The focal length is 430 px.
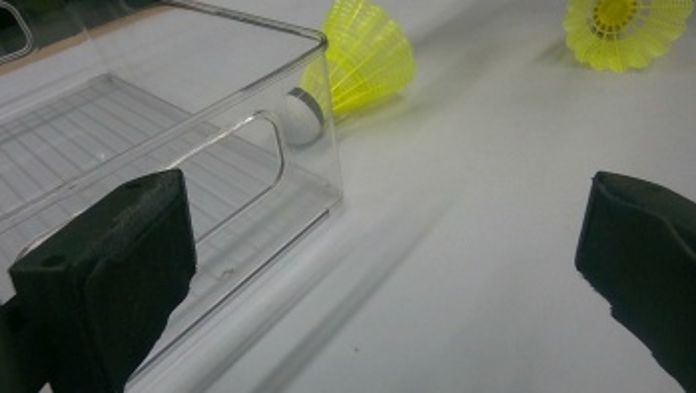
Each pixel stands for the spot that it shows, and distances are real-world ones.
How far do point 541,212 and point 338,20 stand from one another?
6.08 inches

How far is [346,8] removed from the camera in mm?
252

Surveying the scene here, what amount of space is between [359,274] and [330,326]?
0.087 ft

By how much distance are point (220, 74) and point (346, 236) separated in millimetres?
106

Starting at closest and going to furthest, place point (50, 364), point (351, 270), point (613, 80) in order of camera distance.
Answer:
point (50, 364)
point (351, 270)
point (613, 80)

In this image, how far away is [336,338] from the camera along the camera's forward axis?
0.154 metres

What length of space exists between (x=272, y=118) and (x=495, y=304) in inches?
4.10

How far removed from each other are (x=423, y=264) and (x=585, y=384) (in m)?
0.069

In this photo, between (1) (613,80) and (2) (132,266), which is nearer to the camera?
(2) (132,266)

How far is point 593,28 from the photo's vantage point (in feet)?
0.925

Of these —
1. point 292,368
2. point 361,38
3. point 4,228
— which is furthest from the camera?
point 361,38

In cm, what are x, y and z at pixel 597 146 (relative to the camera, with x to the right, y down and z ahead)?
(13.1, -2.6, 22.6)

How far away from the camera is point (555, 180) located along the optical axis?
20.8 centimetres

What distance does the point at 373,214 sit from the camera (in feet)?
0.661

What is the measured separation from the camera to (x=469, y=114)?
10.30 inches

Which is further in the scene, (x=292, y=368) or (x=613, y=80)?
(x=613, y=80)

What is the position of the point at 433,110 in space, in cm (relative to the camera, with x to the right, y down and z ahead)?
(5.3, -5.3, 26.8)

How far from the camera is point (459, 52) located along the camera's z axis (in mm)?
332

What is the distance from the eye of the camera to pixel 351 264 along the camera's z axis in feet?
0.589

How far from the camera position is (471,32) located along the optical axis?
360 millimetres

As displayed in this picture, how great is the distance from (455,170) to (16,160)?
261mm

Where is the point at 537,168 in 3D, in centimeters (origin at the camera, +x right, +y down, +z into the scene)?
(9.5, -1.4, 21.6)

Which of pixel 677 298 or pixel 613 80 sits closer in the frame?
pixel 677 298
